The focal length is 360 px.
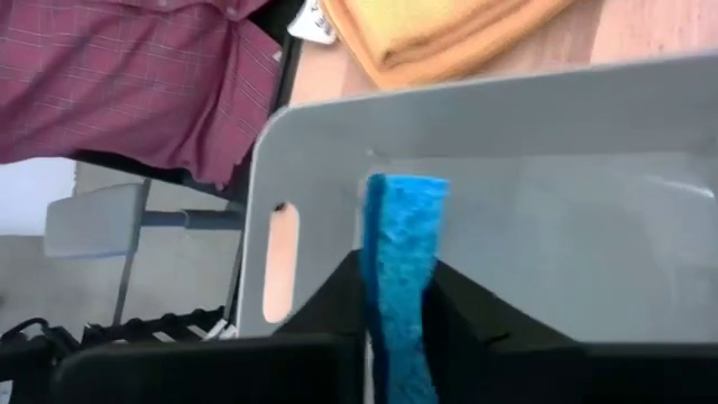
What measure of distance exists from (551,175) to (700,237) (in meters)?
0.059

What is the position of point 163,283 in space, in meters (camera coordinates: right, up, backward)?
(-0.802, -0.322, -1.463)

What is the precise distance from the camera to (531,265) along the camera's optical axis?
0.171 metres

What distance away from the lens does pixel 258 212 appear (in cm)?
16.7

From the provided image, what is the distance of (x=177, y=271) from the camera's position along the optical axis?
141.6 centimetres

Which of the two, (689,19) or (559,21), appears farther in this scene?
(559,21)

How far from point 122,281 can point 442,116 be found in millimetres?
1834

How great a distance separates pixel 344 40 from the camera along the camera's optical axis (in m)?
0.212

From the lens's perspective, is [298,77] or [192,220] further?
[192,220]

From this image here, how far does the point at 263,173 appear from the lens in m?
0.165

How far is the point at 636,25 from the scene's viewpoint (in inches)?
6.28

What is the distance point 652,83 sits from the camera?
9.9 centimetres

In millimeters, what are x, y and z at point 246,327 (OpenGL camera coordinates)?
(-51, -55, -161)

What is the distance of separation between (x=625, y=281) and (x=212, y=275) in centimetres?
134.7

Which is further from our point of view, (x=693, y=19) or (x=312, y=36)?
(x=312, y=36)

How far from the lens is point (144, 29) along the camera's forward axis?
1.432 ft

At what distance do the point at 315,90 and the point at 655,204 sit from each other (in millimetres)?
201

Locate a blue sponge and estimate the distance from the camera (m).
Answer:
[403,282], 0.082 m
